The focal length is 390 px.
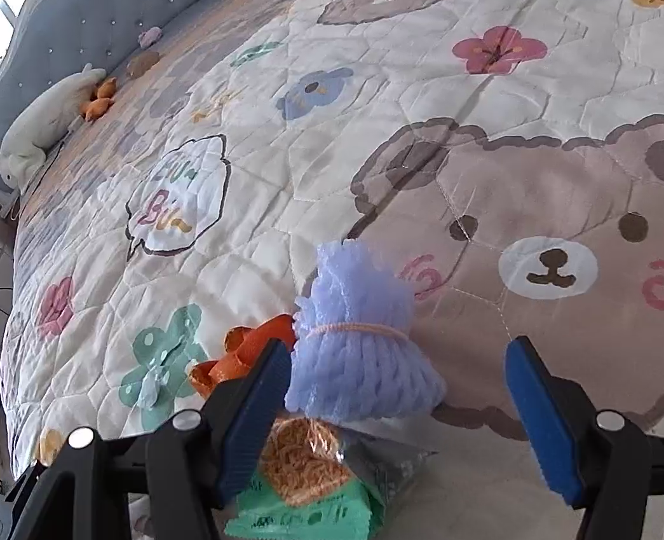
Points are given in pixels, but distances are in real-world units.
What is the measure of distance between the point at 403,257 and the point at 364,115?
0.15m

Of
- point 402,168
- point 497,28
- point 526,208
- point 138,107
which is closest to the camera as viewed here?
point 526,208

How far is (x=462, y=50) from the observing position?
0.29 meters

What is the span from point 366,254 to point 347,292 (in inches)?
0.71

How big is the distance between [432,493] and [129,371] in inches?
9.13

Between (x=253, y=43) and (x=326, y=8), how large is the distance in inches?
5.27

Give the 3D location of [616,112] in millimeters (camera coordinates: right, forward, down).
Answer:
(176, 183, -99)

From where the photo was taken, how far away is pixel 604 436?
2.45 inches

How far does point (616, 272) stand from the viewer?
0.460 ft

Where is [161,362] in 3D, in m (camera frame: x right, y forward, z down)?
(-0.122, 0.252, 0.066)

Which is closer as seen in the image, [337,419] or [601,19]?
[337,419]

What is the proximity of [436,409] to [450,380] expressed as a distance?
0.048 ft

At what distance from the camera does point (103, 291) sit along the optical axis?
340mm

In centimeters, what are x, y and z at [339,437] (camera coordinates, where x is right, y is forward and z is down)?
(0.1, 13.2, 6.0)

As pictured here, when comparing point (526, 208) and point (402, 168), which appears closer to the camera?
point (526, 208)

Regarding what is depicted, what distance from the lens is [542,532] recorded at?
0.11 meters

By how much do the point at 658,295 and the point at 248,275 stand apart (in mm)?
233

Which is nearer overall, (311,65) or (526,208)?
(526,208)

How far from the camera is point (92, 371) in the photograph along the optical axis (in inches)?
11.10

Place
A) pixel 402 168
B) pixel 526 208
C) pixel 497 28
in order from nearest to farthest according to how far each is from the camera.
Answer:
pixel 526 208, pixel 402 168, pixel 497 28

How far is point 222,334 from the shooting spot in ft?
0.77

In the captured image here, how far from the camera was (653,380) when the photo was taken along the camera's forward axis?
0.367 ft

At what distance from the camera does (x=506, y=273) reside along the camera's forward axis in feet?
0.56
